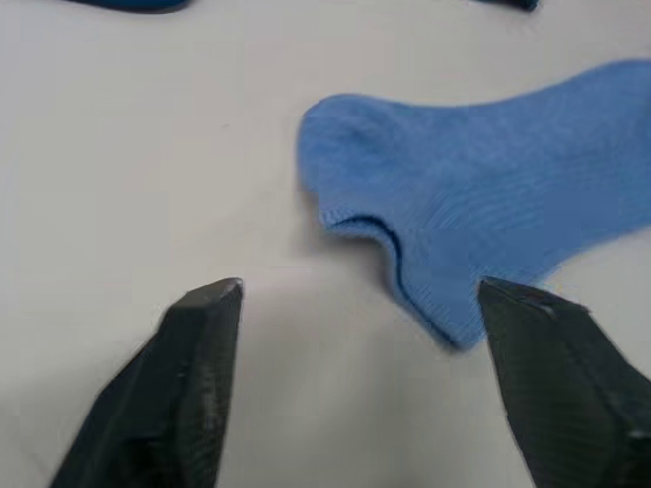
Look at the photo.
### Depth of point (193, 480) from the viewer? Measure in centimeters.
about 6 centimeters

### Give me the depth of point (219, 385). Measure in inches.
about 3 inches

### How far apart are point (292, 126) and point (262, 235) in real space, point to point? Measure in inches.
about 2 inches

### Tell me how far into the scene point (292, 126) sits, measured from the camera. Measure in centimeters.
about 16 centimeters

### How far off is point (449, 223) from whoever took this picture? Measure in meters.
about 0.16 meters

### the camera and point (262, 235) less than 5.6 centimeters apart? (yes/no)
no

